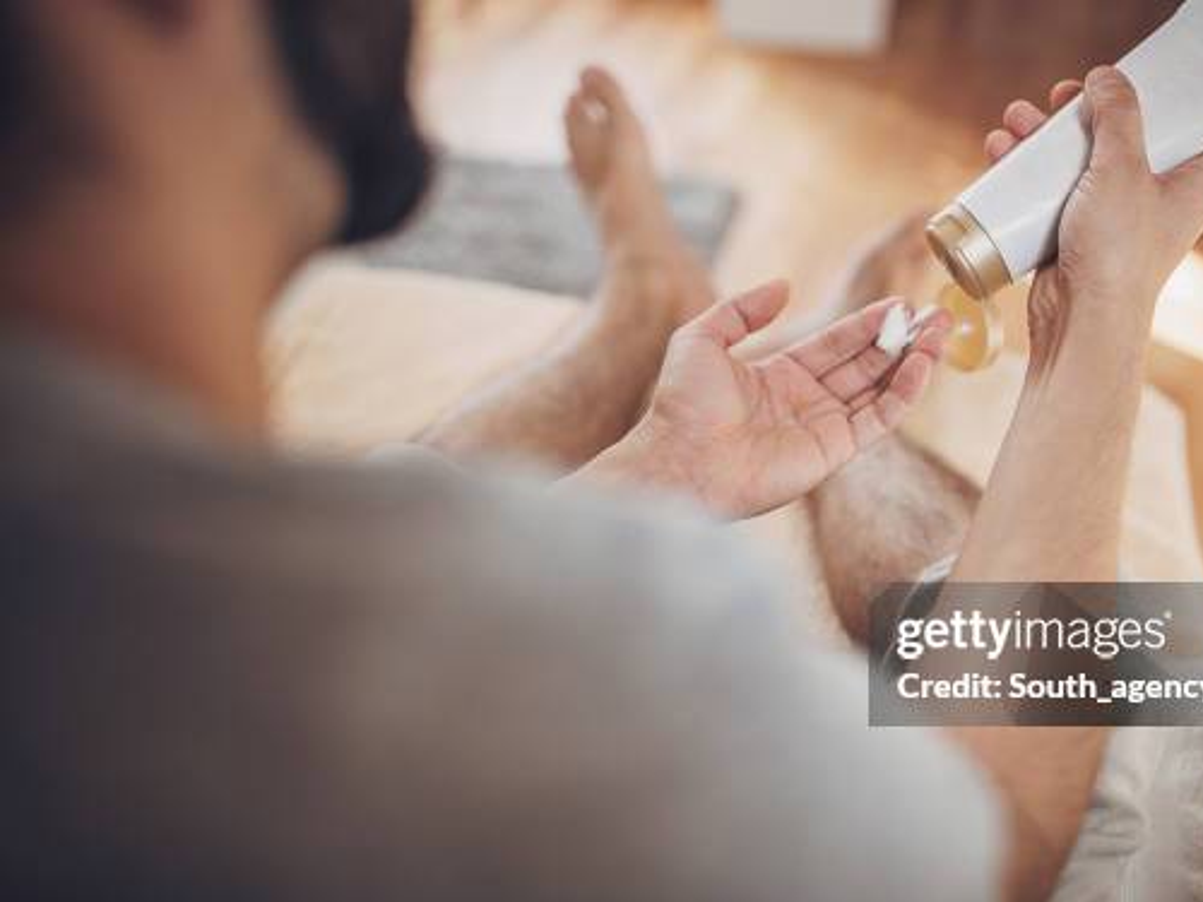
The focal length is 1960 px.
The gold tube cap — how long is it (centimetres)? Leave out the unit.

4.3

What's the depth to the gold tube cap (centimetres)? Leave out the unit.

89.2

